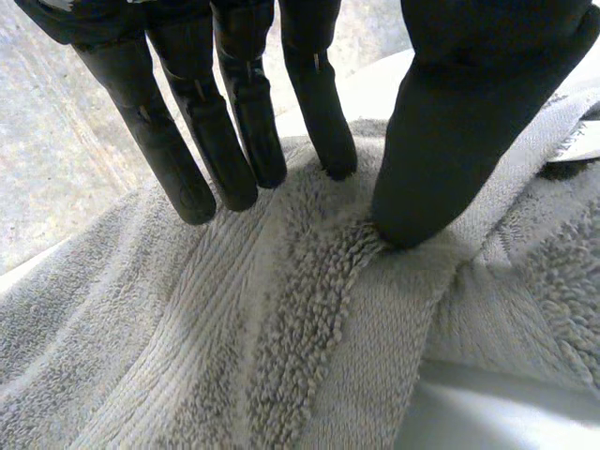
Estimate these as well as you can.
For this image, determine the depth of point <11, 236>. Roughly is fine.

21 in

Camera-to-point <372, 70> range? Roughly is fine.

30 in

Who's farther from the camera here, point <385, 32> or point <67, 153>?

Point <385, 32>

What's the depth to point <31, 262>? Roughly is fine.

21 in

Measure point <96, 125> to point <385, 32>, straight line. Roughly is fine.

26 in

